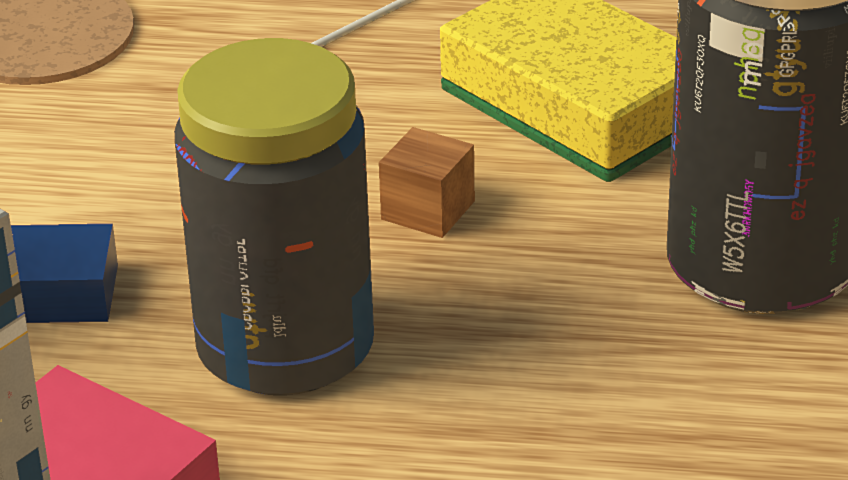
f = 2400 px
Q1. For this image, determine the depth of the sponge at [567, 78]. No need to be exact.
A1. 1.01 metres or so.

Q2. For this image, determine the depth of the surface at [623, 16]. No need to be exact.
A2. 1.05 metres or so.

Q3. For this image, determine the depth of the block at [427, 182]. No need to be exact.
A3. 0.97 metres or so.

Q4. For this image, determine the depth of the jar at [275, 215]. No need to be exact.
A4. 0.84 metres or so.

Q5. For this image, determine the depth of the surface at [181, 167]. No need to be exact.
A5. 0.86 metres or so.

